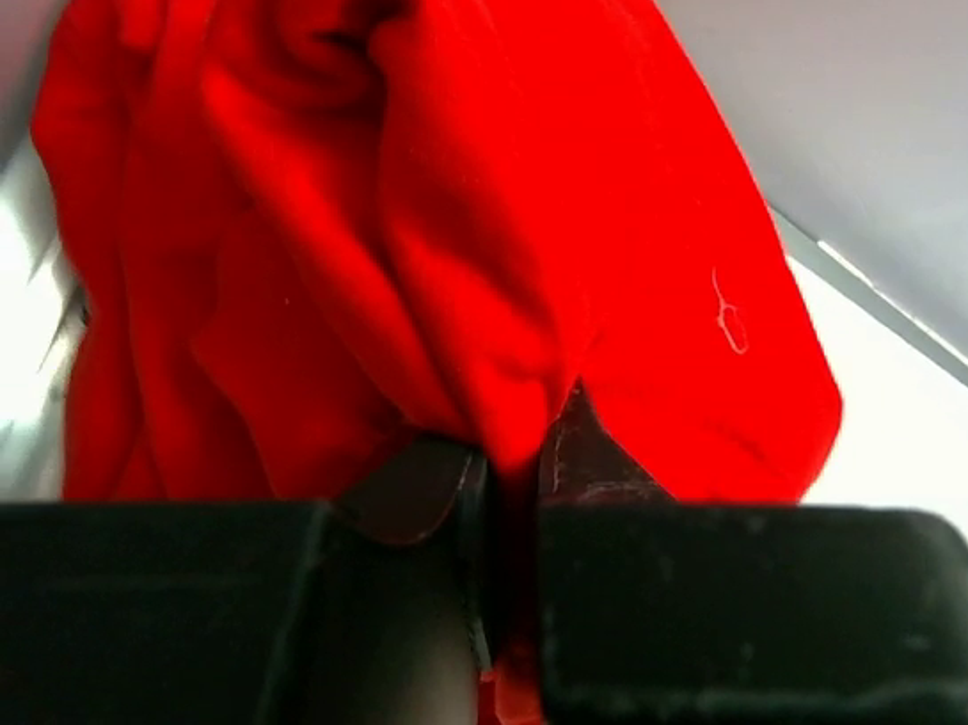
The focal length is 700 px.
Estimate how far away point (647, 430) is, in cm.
16.6
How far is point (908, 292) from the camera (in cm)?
46.5
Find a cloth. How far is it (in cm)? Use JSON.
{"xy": [444, 208], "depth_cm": 10.0}
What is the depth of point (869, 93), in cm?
31.0
